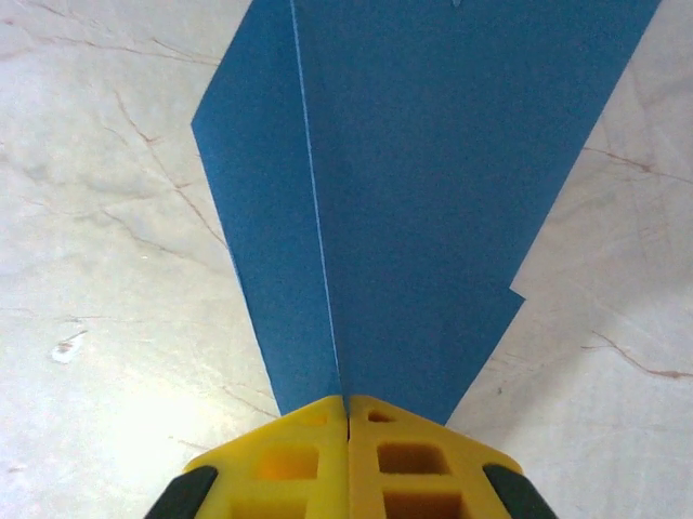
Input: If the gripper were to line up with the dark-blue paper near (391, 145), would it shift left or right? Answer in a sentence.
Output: The lateral correction needed for the dark-blue paper near (391, 145) is to the right.
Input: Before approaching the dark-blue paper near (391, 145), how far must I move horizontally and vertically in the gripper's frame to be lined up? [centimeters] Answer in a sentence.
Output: To center the dark-blue paper near (391, 145) on the tool axis, the gripper moves 1.1 centimeters right and 5.1 centimeters up.
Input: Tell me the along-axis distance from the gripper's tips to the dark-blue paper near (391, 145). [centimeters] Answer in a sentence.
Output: The gripper's remaining advance to be level with the dark-blue paper near (391, 145) is 4.4 centimeters.
